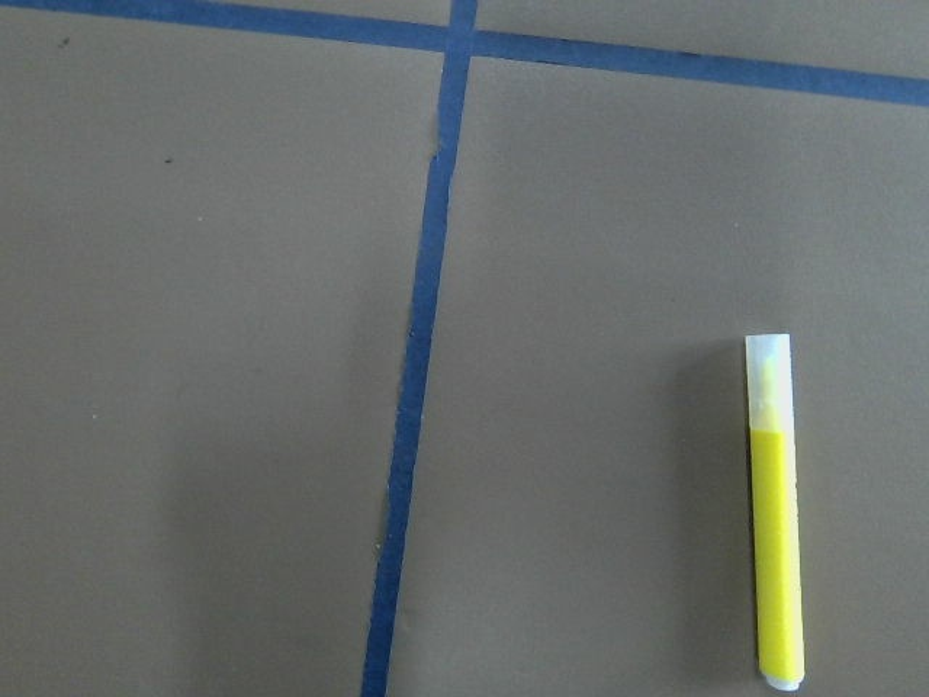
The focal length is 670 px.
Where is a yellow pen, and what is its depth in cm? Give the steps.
Position in the image: (774, 514)
Endpoints: (751, 514), (797, 512)
Span in pixels = √((797 - 751)² + (514 - 512)²) = 46 px
Actual span ≈ 1.7 cm
Depth = focal length × actual span / span in pixels = 670 × 1.7 / 46 = 24.8 cm
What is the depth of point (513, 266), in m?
0.265
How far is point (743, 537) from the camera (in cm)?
26.2
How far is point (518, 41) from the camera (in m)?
0.265
